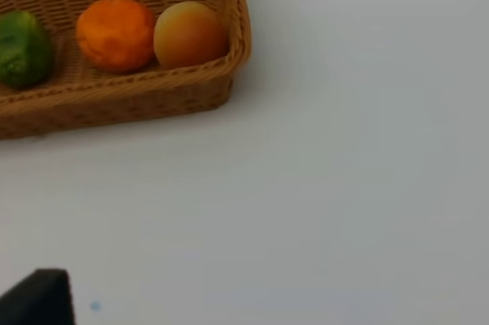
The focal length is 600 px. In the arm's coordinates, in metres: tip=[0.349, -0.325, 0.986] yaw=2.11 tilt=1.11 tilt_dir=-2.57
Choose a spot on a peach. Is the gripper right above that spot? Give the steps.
Peach: pixel (189, 35)
Where the gripper would land: below the picture
Error right in the picture ≈ -0.085 m
Error up in the picture ≈ 0.354 m
Picture right, in the arm's axes = (cos(yaw), sin(yaw)) = (cos(2.11), sin(2.11)) = (-0.513, 0.858)
Picture up, in the arm's axes = (-sin(yaw), cos(yaw)) = (-0.858, -0.513)
Move = error right * picture right + error up * picture up = -0.085 * (-0.513, 0.858) + 0.354 * (-0.858, -0.513) = (-0.260, -0.255) m
Target = tip + move = (0.349, -0.325) + (-0.260, -0.255) = (0.089, -0.580) m
Length of the move = sqrt((-0.260)^2 + (-0.255)^2) = 0.364 m
Lined up (within 0.02 m)? 0.364 >= 0.02, so no
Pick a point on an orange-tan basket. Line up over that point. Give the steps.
Orange-tan basket: pixel (97, 102)
Where the gripper would land: below the picture
Error right in the picture ≈ -0.161 m
Error up in the picture ≈ 0.298 m
Picture right, in the arm's axes = (cos(yaw), sin(yaw)) = (cos(2.11), sin(2.11)) = (-0.513, 0.858)
Picture up, in the arm's axes = (-sin(yaw), cos(yaw)) = (-0.858, -0.513)
Move = error right * picture right + error up * picture up = -0.161 * (-0.513, 0.858) + 0.298 * (-0.858, -0.513) = (-0.173, -0.291) m
Target = tip + move = (0.349, -0.325) + (-0.173, -0.291) = (0.176, -0.616) m
Length of the move = sqrt((-0.173)^2 + (-0.291)^2) = 0.339 m
Already lined up (within 0.02 m)? 0.339 >= 0.02, so no
